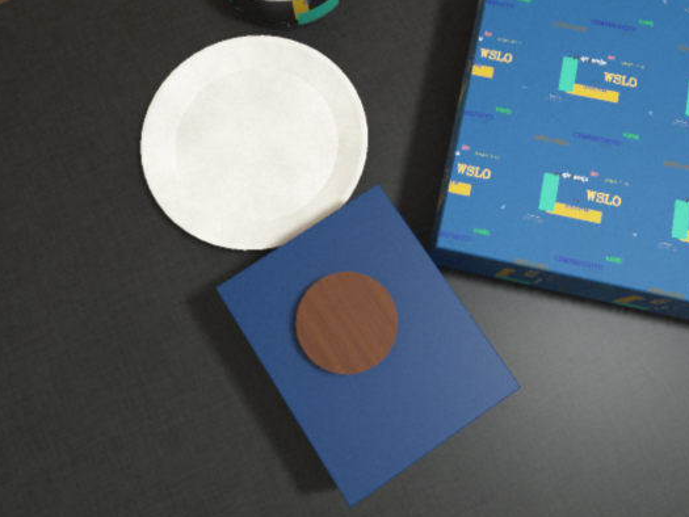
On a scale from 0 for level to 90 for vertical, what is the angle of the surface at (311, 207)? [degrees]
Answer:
22
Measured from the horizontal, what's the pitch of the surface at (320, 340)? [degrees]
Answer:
0
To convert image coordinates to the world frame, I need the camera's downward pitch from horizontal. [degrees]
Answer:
80
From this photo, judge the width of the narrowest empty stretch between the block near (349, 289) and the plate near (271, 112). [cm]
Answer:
0.7
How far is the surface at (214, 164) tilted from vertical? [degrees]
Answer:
90
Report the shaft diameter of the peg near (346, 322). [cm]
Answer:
4.8
